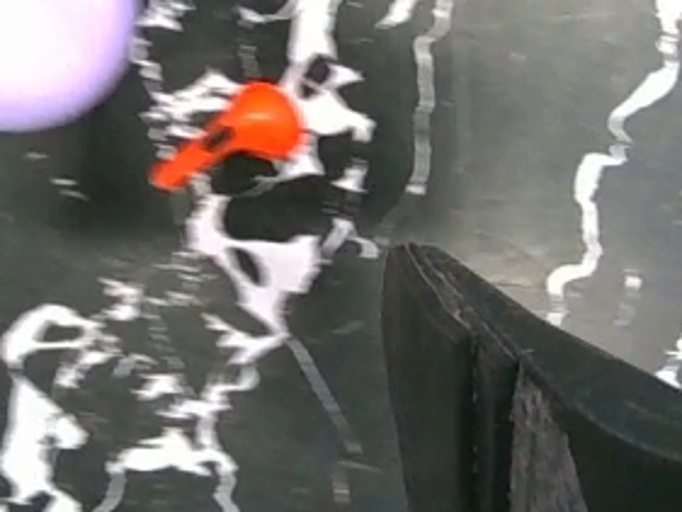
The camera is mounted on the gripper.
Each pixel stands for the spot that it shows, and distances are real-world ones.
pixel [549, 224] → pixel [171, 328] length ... 8cm.
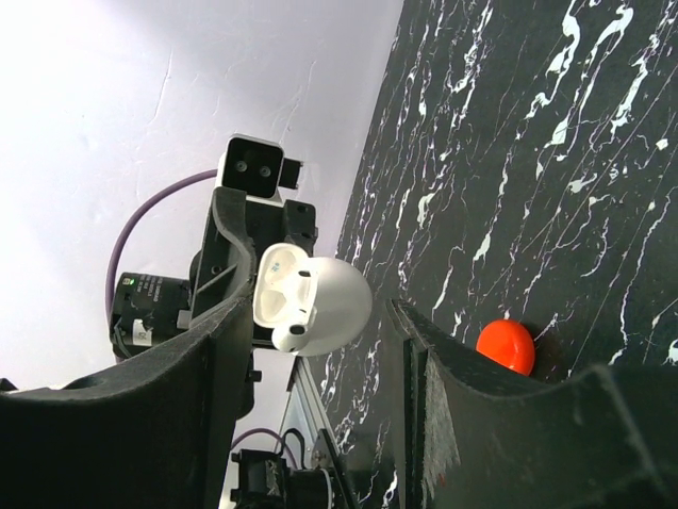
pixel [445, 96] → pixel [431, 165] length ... 8cm.
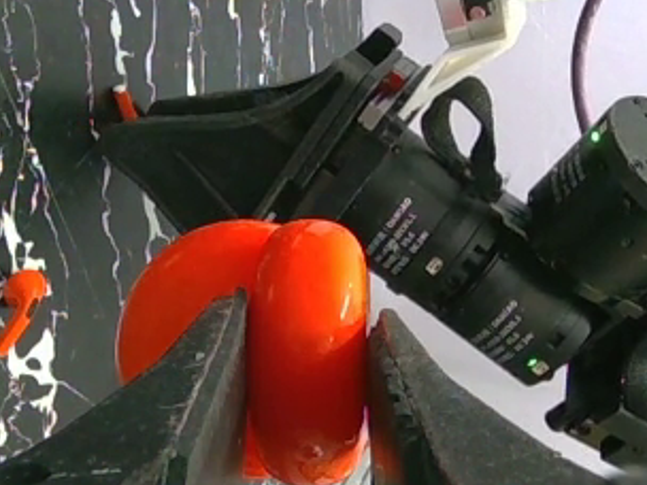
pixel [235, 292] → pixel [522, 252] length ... 19cm.
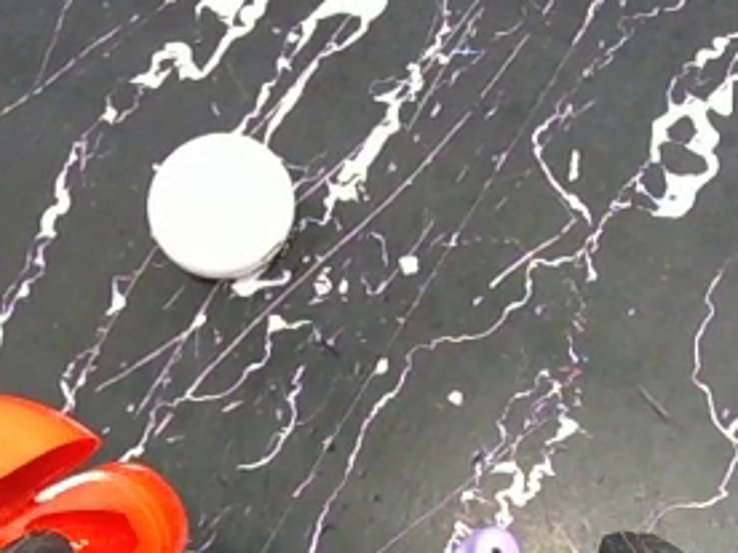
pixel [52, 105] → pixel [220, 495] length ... 16cm.
